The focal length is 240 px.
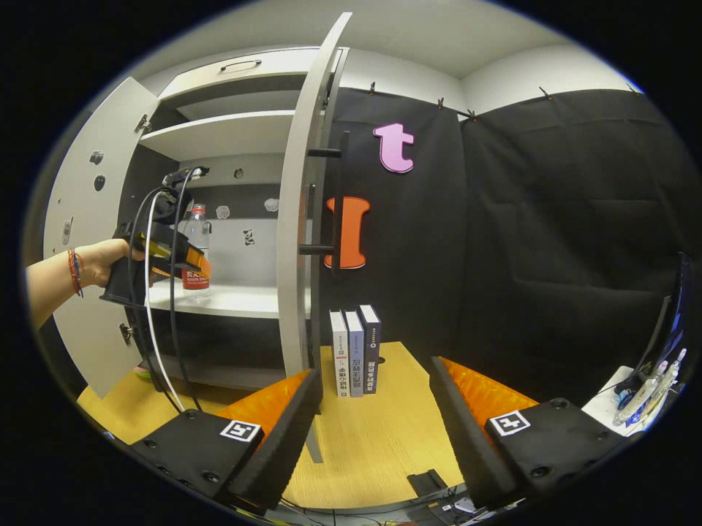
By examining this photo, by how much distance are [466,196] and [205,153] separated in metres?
1.038

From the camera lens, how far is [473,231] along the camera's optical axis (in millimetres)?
903

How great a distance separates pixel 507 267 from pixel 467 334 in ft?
1.325

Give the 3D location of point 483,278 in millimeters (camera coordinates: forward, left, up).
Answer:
(869, -563, -74)

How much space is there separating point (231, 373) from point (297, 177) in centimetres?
54.6

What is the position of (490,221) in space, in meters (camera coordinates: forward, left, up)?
(0.833, -0.580, 0.202)

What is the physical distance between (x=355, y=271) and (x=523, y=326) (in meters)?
0.722

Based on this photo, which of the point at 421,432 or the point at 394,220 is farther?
the point at 394,220

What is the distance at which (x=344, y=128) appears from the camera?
76.7 centimetres

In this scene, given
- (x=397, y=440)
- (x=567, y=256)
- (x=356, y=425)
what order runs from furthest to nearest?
(x=567, y=256) → (x=356, y=425) → (x=397, y=440)

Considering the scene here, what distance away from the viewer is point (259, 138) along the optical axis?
475 millimetres

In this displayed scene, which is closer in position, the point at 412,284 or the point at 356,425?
the point at 356,425

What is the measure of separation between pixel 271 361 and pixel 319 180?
505 mm

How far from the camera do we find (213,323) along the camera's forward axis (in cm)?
67.7

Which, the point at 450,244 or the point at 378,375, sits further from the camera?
the point at 450,244

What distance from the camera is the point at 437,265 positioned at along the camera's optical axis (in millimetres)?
908

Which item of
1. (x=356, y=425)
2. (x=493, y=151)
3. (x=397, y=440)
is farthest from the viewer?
(x=493, y=151)

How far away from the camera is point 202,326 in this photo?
0.647 metres

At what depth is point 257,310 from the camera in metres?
0.393

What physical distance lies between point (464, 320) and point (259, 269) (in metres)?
0.891

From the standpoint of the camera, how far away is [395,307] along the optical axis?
2.948 ft

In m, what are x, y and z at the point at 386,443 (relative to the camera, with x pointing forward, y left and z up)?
(0.369, -0.070, -0.464)

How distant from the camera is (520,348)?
69.5 cm
